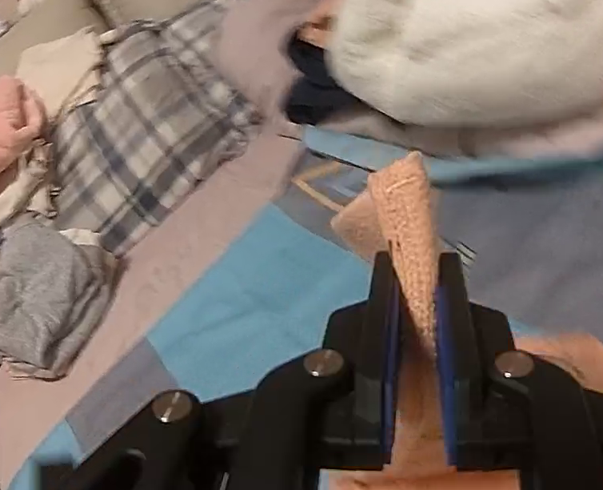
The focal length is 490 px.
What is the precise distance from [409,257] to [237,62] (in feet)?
2.77

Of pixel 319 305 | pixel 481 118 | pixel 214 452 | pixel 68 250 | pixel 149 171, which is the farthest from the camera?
pixel 149 171

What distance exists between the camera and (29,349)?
25.03 inches

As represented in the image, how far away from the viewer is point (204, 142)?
0.90m

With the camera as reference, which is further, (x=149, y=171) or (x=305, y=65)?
(x=149, y=171)

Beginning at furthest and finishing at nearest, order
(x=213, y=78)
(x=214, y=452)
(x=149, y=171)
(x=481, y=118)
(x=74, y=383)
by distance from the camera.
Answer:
(x=213, y=78) → (x=149, y=171) → (x=74, y=383) → (x=481, y=118) → (x=214, y=452)

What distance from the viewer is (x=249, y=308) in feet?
1.84

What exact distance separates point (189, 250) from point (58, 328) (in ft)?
0.81

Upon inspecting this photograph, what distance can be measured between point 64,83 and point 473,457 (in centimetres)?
99.4

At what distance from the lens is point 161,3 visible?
3.511ft

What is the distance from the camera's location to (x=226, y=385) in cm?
48.9

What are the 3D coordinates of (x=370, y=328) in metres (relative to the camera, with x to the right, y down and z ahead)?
(0.013, 0.017, 0.097)

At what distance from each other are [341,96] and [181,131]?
0.36m

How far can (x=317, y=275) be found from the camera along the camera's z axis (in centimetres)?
54.5

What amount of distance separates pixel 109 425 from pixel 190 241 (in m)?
0.33

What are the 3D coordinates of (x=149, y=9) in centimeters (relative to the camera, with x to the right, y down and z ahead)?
(-40.2, -54.7, 107.2)

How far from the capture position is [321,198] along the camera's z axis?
0.65 m

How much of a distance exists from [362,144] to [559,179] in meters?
0.31

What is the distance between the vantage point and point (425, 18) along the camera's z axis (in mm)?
429

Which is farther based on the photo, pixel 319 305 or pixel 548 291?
pixel 319 305

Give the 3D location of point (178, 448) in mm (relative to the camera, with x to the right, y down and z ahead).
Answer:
(-20, 31, 69)

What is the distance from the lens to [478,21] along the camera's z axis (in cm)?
38.4

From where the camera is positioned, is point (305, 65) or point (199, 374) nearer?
point (199, 374)
